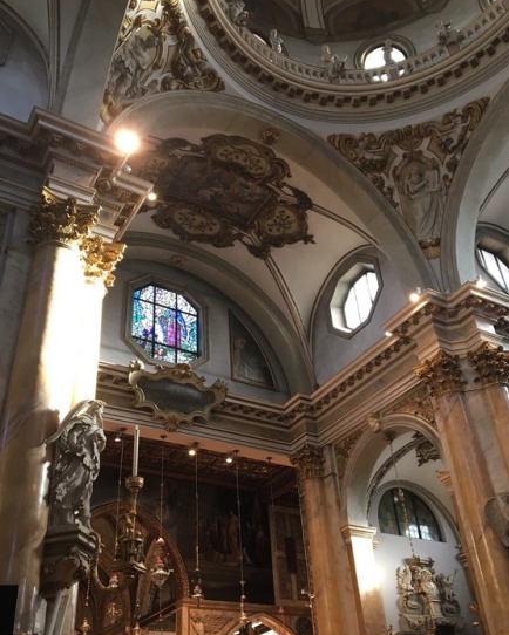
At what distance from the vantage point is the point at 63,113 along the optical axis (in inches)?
352

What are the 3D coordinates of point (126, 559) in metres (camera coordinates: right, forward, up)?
(-1.05, 5.59, -1.98)

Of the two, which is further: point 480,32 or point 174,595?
point 174,595

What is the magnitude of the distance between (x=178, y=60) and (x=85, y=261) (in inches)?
195

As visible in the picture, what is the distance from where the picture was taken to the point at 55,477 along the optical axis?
622cm

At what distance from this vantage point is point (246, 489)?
17.2 m

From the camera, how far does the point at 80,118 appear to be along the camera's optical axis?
9.01 meters

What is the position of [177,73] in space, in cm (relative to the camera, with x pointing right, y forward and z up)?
(-130, 1156, 414)

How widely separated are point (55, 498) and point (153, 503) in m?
9.98

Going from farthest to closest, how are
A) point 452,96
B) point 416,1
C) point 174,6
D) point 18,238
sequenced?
1. point 416,1
2. point 452,96
3. point 174,6
4. point 18,238

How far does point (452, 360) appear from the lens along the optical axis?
11.3 metres

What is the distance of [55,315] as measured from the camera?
24.0 ft

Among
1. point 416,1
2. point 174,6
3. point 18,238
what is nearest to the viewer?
point 18,238

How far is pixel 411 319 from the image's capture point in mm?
11925

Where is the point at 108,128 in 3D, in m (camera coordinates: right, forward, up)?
(-2.18, 10.22, 2.83)

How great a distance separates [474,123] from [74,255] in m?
8.23

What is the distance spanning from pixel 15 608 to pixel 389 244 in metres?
9.64

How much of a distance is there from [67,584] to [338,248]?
1056 cm

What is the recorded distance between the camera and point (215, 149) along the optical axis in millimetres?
13090

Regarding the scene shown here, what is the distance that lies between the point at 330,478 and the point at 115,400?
15.1 feet

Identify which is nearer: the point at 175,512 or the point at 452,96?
the point at 452,96

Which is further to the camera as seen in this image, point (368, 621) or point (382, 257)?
point (382, 257)

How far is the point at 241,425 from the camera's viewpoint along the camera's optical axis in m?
14.3
